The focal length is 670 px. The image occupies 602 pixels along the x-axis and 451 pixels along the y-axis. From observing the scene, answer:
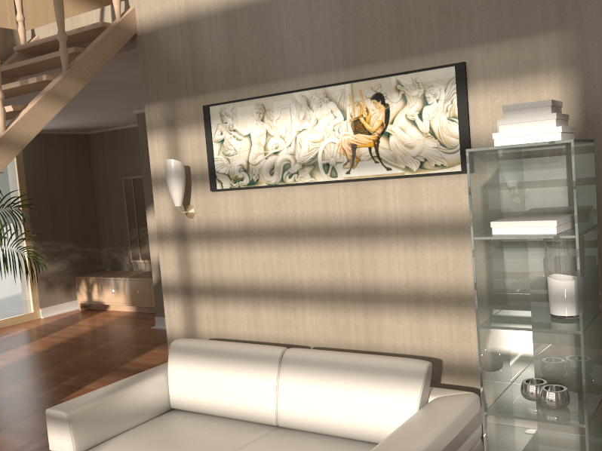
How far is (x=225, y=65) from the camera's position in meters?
3.70

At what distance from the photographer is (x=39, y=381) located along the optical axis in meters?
5.63

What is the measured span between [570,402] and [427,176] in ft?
3.85

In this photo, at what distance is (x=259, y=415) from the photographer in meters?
3.17

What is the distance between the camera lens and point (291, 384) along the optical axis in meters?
3.09

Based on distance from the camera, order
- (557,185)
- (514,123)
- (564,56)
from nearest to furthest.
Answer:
1. (514,123)
2. (557,185)
3. (564,56)

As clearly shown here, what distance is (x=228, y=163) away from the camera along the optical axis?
3743mm

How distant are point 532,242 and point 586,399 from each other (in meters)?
0.64

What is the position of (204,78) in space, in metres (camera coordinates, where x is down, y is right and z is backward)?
(-0.84, -0.55, -3.79)

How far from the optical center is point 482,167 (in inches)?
97.9

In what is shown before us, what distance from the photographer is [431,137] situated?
3.08 m

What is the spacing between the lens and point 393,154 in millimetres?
3190

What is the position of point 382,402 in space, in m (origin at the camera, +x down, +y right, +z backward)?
(0.75, 0.35, -2.82)

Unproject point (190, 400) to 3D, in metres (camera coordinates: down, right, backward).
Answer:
(0.90, -0.56, -3.41)

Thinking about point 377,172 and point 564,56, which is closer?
point 564,56

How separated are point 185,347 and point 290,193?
0.98 metres

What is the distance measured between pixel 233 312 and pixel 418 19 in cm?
189

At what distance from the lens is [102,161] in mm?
9218

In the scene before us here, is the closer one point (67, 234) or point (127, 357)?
point (127, 357)

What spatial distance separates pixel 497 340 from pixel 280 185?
4.79ft

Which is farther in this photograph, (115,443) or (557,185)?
(115,443)

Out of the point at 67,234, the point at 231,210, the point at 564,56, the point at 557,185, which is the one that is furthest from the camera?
the point at 67,234

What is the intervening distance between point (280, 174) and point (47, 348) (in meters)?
4.40
